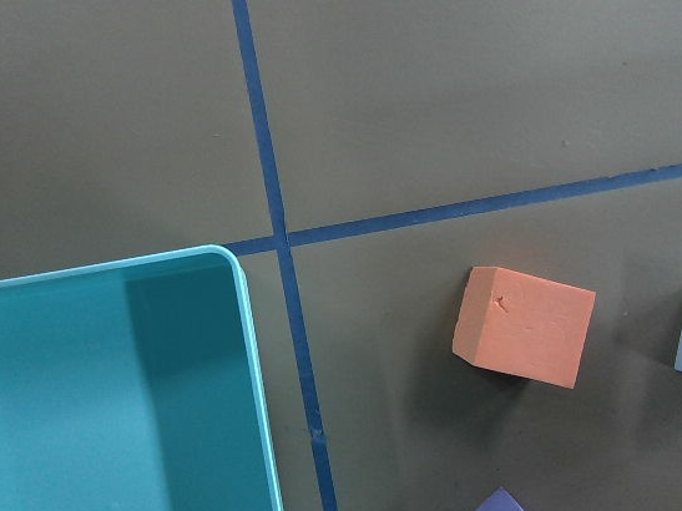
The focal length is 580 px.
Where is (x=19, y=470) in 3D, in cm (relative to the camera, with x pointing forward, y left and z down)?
(38.2, 21.4, 14.3)

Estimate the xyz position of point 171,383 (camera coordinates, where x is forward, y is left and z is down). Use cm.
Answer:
(38.9, 11.4, 8.6)

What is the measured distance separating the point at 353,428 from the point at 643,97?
310mm

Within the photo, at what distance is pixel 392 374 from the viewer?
401 millimetres

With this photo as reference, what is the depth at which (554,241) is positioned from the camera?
409 millimetres

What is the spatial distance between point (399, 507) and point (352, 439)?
0.190ft

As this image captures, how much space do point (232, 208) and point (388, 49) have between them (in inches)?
6.06

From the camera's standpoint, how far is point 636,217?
413mm

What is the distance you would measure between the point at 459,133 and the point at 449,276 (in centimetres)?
9.9

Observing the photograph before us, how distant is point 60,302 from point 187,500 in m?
0.158

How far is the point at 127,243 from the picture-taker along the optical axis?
1.275 feet

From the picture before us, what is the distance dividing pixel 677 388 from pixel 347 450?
23.8 cm

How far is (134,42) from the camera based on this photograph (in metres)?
0.390

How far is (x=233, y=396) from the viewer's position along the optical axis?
1.284 feet

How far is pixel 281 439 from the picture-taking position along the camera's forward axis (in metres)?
0.395

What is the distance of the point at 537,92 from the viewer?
408mm

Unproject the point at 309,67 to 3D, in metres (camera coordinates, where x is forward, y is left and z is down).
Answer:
(0.398, 0.021, -0.129)

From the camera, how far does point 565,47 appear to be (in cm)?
41.0
